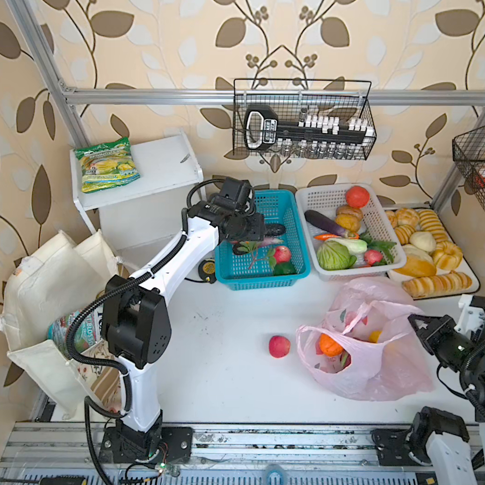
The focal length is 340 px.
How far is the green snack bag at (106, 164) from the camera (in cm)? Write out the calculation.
Actual span ~ 12.7 cm
Opposite edges: (79, 171), (132, 158)
Span in the image = sqrt((132 - 79)**2 + (171 - 158)**2) = 55 px
Depth = focal length * actual span / span in the image = 340 * 12.7 / 55 = 78.5 cm
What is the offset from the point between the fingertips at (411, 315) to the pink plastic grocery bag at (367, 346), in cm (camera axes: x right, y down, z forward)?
-10.8, 5.5, -3.8
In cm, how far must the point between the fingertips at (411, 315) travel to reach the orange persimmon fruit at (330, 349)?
21.2
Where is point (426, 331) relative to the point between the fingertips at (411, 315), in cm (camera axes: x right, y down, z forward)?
-2.1, 0.7, -10.4
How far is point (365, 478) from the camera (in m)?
0.717
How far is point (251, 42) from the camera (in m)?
0.843
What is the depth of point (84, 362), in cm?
48.6
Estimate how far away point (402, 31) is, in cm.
82.4
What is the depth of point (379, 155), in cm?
109.2
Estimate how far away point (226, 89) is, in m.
0.917
